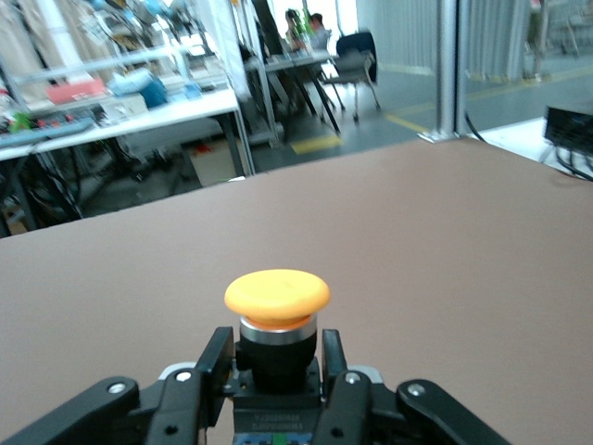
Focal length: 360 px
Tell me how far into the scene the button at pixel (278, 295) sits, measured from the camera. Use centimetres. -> The distance between the lens and the button at pixel (278, 295) is 12.3 centimetres.
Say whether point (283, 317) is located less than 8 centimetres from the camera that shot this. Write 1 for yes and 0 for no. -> 0
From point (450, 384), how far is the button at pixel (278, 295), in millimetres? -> The distance of point (450, 384) from the button at pixel (278, 295) is about 168 millimetres.
